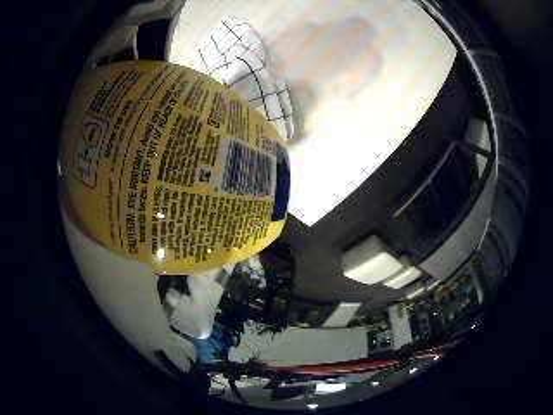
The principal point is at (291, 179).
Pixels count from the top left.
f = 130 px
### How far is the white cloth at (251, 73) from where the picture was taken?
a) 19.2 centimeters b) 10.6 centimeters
a

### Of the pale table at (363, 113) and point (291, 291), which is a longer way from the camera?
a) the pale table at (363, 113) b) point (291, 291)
b

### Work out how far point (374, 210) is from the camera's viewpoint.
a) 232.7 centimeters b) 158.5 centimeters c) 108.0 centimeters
c

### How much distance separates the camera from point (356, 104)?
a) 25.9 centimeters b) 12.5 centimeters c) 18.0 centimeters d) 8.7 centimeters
a

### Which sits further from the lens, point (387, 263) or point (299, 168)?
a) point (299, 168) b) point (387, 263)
b

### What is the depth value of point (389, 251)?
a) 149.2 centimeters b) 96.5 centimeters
b

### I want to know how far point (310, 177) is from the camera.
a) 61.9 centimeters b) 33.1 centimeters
b

